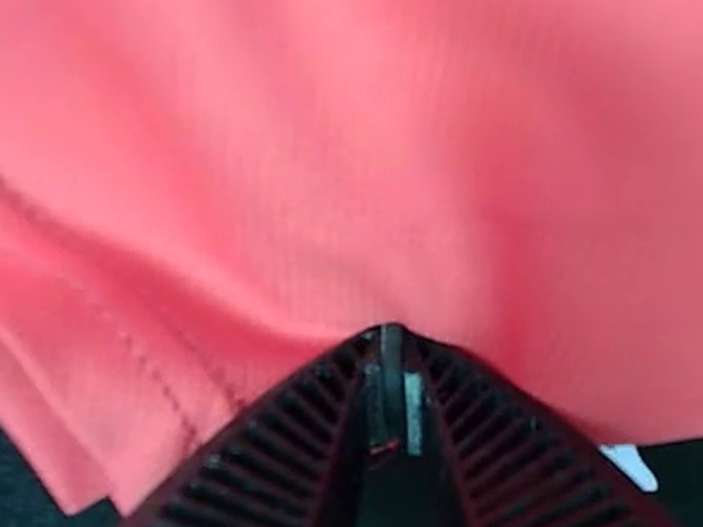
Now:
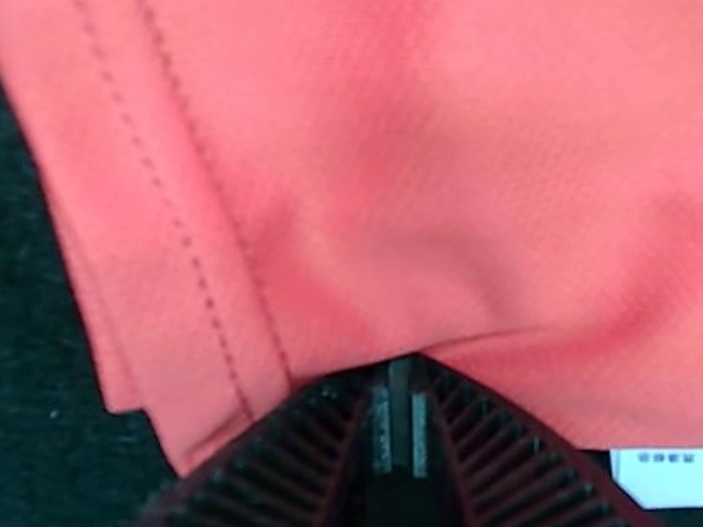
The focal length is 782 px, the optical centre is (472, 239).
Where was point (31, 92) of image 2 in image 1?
out of view
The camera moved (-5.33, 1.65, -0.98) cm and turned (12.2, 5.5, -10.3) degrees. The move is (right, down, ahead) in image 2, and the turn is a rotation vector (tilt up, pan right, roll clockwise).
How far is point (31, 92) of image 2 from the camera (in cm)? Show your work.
Match in image 1: out of view, so can't triangulate
Depth by eye ~ 9.8 cm
